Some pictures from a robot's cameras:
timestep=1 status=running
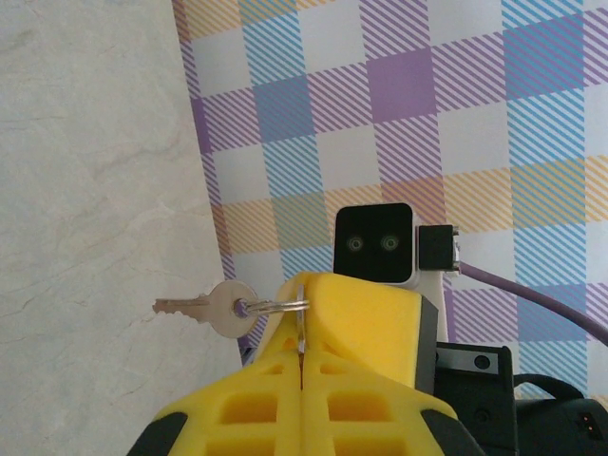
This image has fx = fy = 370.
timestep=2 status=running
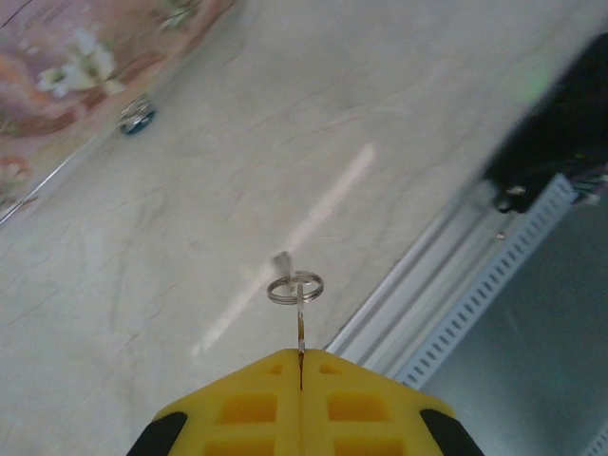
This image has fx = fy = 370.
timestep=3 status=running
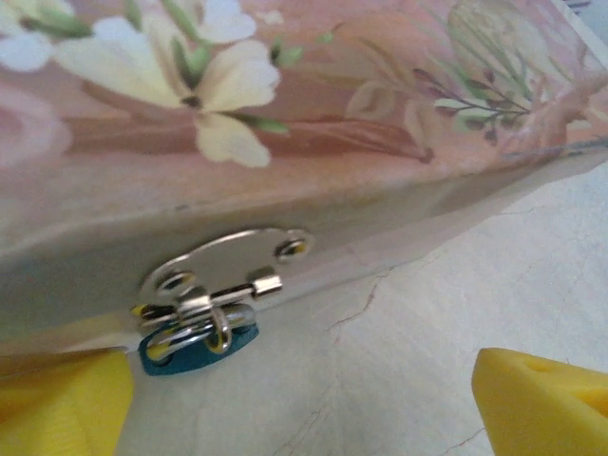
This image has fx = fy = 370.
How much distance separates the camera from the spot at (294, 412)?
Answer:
Somewhere near 11.5 cm.
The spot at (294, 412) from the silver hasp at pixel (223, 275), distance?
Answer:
It comes to 7.0 cm.
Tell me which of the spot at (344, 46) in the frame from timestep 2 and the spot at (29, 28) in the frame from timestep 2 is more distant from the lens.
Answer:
The spot at (344, 46) in the frame from timestep 2 is further away.
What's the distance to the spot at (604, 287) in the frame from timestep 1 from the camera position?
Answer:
Somewhere near 51.5 cm.
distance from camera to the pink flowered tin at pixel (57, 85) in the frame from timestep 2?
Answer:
Close to 18.1 cm.
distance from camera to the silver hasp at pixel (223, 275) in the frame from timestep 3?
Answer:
About 6.5 cm from the camera.
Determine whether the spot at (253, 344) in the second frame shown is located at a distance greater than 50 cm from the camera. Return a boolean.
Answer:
False
